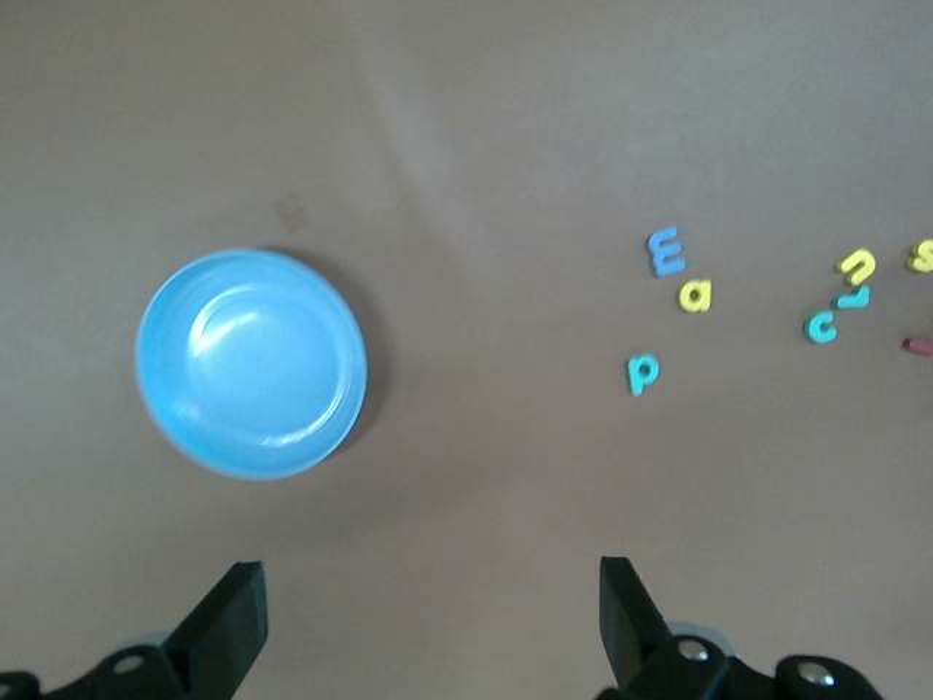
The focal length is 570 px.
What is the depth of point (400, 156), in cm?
46.6
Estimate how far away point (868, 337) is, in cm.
48.1
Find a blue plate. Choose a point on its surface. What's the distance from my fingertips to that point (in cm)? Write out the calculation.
Where the fingertips would meet: at (435, 569), depth ≈ 16.4 cm
Blue plate: at (251, 353), depth ≈ 49.7 cm
Forward = object depth − fingertip depth = 49.7 − 16.4 = 33.3 cm
Right of the fingertips ≈ -18.3 cm
Down from the fingertips ≈ -6.5 cm
Total distance = √(forward² + right² + down²) = √(33.3² + (-18.3)² + (-6.5)²) = 38.5 cm
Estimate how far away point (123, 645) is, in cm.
56.8
